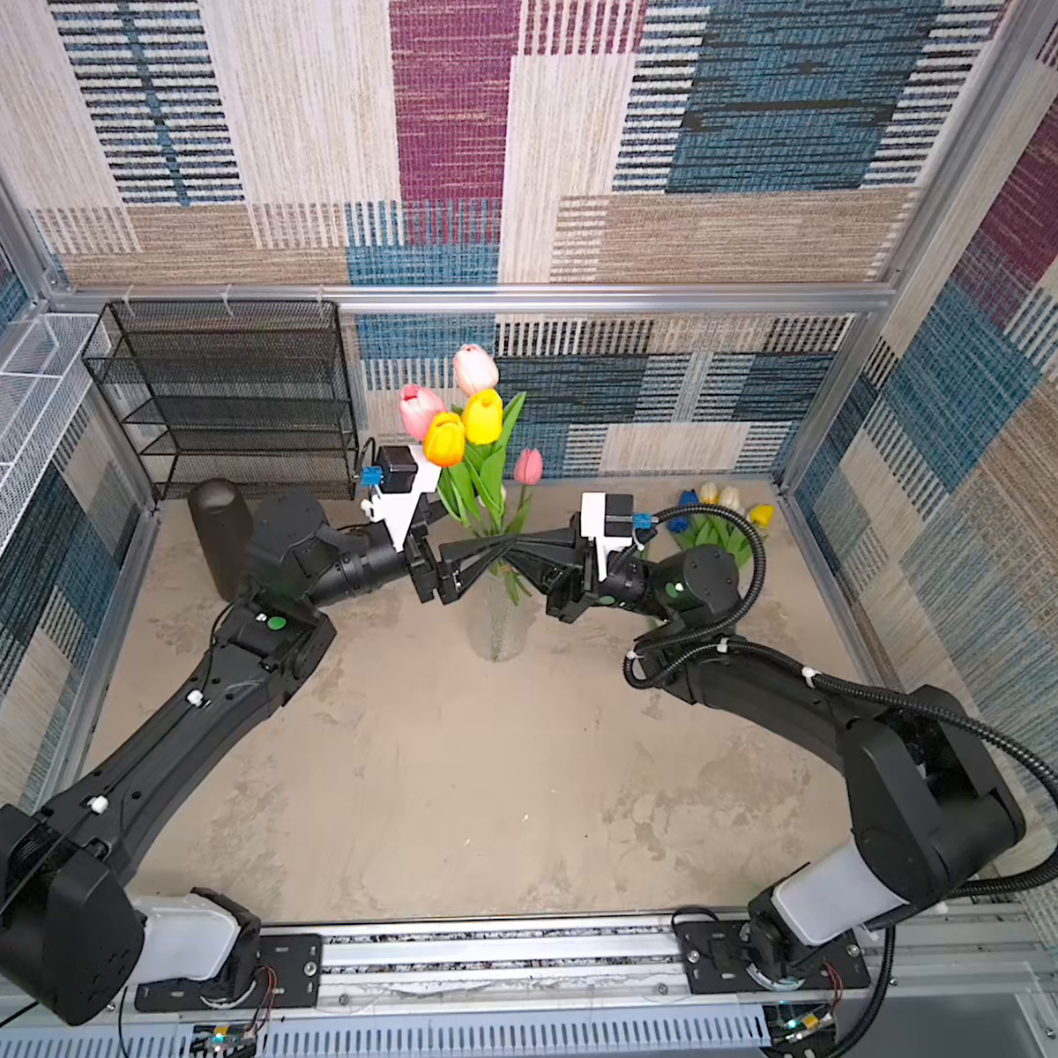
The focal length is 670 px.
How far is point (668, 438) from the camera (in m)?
1.229
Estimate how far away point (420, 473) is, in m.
0.546
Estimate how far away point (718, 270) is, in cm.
98.0
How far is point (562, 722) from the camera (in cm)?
94.8
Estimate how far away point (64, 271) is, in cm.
94.1
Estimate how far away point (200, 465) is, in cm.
121.5
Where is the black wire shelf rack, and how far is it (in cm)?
(252, 396), 113.0 cm
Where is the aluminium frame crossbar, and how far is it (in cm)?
(869, 298), 99.2 cm
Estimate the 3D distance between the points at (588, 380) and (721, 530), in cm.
33.7
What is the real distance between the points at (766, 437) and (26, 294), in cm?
122.2
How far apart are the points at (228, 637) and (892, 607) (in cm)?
97.3
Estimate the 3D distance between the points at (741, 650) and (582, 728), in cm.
35.9
